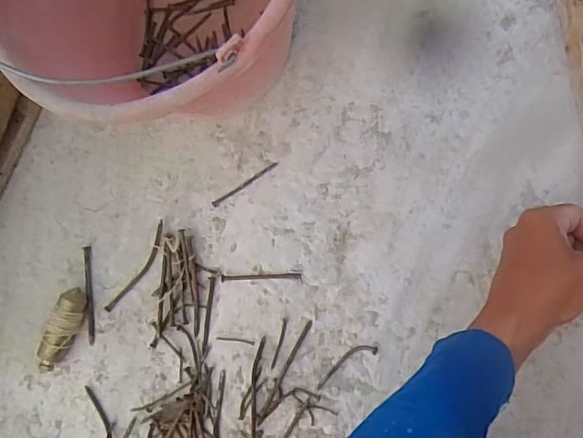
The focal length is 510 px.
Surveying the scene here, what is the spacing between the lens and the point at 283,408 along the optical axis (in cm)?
46.5

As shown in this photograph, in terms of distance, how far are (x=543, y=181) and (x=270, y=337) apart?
283 millimetres

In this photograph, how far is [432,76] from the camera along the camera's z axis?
0.47 metres

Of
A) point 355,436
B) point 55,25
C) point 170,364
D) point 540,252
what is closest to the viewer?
point 355,436

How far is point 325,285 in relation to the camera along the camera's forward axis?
0.47 meters

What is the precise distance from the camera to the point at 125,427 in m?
0.50

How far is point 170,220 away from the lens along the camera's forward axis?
511 mm

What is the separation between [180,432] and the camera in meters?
0.48

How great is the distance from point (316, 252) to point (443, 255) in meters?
0.11

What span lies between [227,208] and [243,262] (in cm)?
5.5

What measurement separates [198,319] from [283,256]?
0.333 feet

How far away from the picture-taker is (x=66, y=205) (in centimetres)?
53.3

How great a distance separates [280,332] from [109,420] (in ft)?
0.61

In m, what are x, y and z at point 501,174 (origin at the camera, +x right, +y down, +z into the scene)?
(0.187, -0.039, 0.447)

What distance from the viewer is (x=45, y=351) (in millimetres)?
496

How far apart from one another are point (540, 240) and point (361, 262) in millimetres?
157

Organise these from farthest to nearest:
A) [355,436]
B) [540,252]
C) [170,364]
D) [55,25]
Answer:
1. [170,364]
2. [55,25]
3. [540,252]
4. [355,436]

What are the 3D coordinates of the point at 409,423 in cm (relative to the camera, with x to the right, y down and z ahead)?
(7.0, 12.0, 30.0)

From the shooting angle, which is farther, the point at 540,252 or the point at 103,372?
the point at 103,372

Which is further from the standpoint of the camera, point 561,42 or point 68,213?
point 68,213

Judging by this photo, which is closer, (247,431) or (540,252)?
(540,252)

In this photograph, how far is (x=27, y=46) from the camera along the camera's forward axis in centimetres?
41.9

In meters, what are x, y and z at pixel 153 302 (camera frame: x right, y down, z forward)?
(-0.132, 0.081, 0.505)
